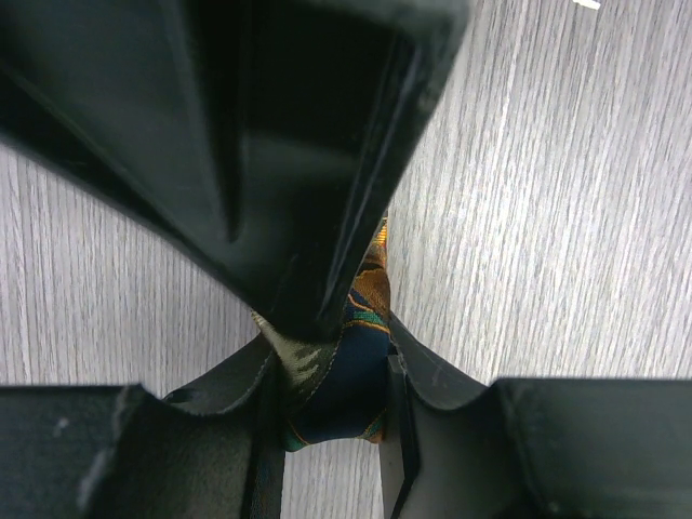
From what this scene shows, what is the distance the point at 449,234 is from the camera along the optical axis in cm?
14.5

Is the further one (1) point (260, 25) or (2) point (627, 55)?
(2) point (627, 55)

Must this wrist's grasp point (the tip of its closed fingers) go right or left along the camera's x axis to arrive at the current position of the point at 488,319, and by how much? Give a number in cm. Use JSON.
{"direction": "right", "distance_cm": 5.3}

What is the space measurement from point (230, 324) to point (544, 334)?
11.3 centimetres

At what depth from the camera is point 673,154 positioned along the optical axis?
13.6 centimetres

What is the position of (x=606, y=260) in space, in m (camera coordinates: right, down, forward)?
(0.088, -0.001, 0.144)

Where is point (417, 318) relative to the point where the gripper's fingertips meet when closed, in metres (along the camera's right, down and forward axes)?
(0.029, 0.002, 0.002)

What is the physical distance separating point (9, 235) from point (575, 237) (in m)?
0.20

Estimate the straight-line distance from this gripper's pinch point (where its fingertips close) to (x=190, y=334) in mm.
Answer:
56

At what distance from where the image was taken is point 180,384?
0.16 m

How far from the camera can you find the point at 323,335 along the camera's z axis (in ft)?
0.32

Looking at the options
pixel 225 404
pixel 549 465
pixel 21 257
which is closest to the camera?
pixel 549 465

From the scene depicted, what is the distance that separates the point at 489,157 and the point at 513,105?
1.8 cm

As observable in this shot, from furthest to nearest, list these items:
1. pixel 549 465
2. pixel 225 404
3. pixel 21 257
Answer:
1. pixel 21 257
2. pixel 225 404
3. pixel 549 465

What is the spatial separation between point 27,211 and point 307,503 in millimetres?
153

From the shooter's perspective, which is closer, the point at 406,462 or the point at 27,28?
the point at 27,28

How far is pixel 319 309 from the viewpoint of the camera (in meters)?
0.09

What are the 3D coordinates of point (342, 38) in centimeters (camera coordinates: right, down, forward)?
(-0.1, -2.5, 4.7)

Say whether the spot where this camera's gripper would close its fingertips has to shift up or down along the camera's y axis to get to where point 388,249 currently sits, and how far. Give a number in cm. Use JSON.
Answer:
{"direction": "up", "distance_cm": 2.3}

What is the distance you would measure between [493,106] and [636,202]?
0.06 m

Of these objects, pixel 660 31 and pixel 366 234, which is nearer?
pixel 366 234

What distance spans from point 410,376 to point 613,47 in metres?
0.12

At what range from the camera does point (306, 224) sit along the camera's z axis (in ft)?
0.23

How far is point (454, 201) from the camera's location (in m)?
0.14

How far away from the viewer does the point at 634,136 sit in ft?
0.45

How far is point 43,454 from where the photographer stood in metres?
0.03

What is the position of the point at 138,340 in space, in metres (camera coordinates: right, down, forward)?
(-0.078, 0.029, 0.159)
